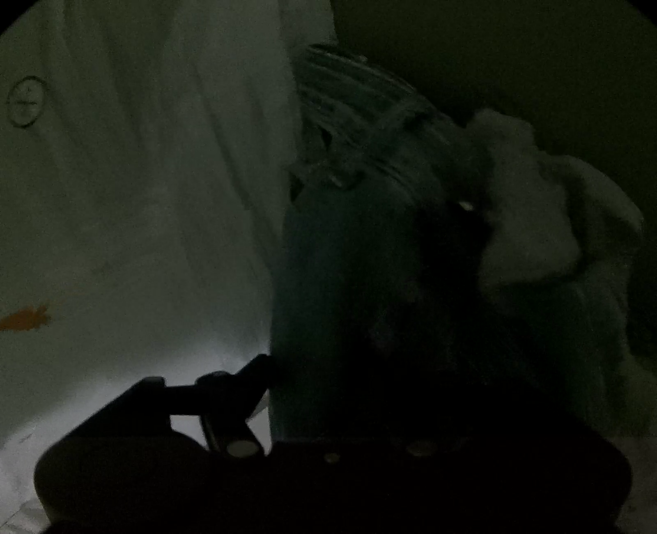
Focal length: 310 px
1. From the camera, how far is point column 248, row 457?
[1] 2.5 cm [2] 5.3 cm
2
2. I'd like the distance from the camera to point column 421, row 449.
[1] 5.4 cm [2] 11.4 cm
1
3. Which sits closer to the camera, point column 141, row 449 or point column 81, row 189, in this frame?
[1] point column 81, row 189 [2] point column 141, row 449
2
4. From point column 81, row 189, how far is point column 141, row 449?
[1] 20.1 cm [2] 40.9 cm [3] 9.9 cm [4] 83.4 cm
1
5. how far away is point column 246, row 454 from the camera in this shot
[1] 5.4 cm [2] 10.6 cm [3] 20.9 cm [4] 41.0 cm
1
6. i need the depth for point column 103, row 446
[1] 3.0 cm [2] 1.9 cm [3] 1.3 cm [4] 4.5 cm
4
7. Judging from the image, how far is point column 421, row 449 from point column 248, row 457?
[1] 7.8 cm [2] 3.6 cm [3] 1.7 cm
2
